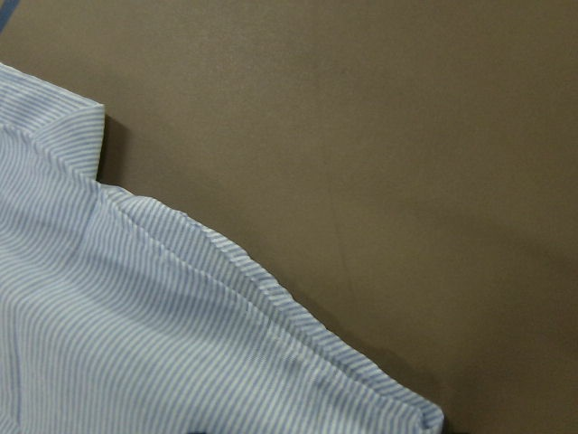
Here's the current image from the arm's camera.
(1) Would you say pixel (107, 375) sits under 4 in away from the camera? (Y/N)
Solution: N.
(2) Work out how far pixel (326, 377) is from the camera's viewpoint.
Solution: Pixel (326, 377) has a depth from the camera of 5.8 in.
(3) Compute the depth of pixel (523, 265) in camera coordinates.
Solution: By my estimate, pixel (523, 265) is 5.7 in from the camera.
